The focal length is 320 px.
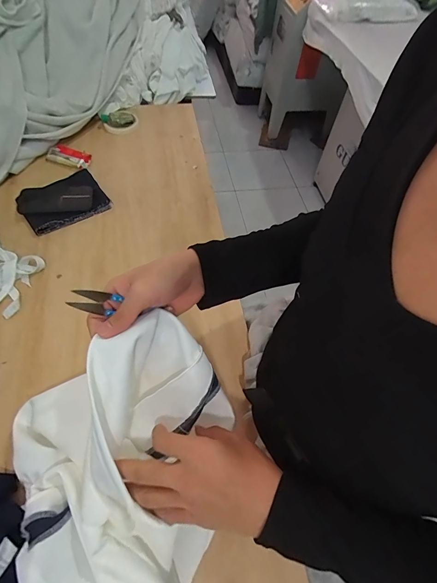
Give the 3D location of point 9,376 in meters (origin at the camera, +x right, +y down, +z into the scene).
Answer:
(-0.338, 0.138, 0.522)

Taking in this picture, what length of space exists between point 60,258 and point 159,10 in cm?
85.9

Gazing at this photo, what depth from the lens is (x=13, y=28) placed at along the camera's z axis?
76.0 centimetres

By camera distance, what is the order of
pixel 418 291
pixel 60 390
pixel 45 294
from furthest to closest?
pixel 45 294 > pixel 60 390 > pixel 418 291

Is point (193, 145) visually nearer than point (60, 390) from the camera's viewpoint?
No

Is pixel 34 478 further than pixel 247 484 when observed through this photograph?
Yes

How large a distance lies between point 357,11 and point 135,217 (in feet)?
5.030

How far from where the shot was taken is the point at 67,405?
0.424 meters

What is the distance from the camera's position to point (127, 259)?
0.657m

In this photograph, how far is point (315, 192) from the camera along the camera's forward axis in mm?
2160

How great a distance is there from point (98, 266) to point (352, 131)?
63.74 inches

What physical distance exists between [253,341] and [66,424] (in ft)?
0.959

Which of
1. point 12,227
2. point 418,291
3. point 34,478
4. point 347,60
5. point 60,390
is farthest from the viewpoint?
point 347,60

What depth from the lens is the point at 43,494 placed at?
0.364 metres

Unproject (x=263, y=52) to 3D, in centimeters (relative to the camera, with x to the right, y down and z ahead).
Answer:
(30.8, -163.7, 220.9)

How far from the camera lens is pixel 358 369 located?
32.0cm

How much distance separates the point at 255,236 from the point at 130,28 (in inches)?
34.06

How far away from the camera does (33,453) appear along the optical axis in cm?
41.2

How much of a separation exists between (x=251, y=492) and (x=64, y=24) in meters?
1.061

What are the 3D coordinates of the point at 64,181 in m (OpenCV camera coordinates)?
(-0.365, -0.259, 0.764)

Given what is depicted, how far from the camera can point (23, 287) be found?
0.613 metres

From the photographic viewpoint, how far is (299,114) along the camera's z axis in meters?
2.211

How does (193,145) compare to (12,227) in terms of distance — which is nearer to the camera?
(12,227)
